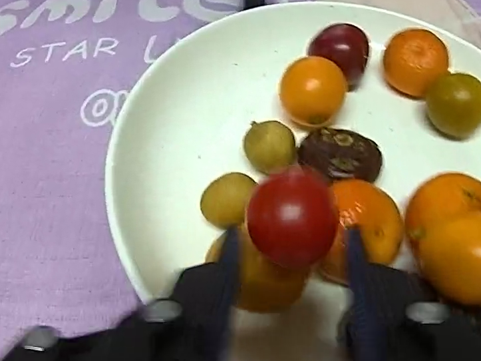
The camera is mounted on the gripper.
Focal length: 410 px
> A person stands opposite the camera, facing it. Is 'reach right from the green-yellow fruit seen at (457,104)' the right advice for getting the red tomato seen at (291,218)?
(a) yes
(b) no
(a) yes
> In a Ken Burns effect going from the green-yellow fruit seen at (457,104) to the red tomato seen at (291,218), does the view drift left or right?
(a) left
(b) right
(a) left
